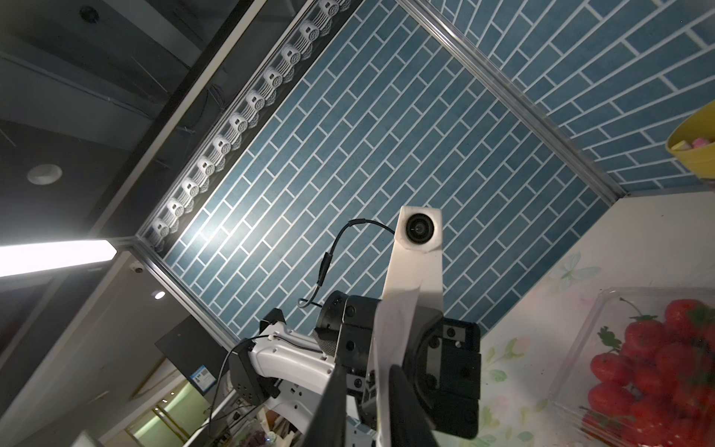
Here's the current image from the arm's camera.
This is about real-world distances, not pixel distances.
The distance of point <505, 255> from point <623, 31> is about 18.3 in.
Relative to the camera, point <505, 255> sits at a depth of 27.3 in.
Checking point <352, 88> against point <623, 31>, the one with less depth is point <623, 31>.
Straight-line distance, point <501, 116> to point <585, 395>: 23.9 in.
